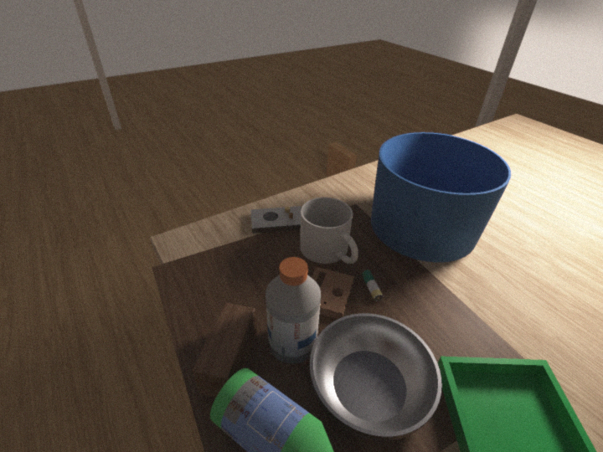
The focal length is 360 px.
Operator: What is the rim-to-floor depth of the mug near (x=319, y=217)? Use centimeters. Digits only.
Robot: 7
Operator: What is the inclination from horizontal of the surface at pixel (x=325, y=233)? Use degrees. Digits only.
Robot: 90
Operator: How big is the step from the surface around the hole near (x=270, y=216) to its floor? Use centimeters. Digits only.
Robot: 1
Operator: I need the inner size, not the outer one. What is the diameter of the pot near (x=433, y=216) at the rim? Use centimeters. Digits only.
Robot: 19
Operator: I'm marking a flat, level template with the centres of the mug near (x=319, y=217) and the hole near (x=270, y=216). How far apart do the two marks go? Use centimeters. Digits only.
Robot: 12
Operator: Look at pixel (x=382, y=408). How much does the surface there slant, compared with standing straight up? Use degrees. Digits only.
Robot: 90
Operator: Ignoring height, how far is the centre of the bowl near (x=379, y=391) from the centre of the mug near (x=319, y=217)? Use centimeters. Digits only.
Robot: 24
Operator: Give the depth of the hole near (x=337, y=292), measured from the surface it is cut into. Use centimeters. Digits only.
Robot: 1
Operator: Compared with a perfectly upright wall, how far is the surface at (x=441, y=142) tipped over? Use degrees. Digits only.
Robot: 2
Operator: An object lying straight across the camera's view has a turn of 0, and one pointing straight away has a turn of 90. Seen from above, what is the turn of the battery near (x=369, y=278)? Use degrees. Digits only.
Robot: 77
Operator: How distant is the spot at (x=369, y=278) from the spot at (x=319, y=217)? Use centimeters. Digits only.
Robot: 14
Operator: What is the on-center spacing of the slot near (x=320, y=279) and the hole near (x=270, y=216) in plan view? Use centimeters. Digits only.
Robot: 17
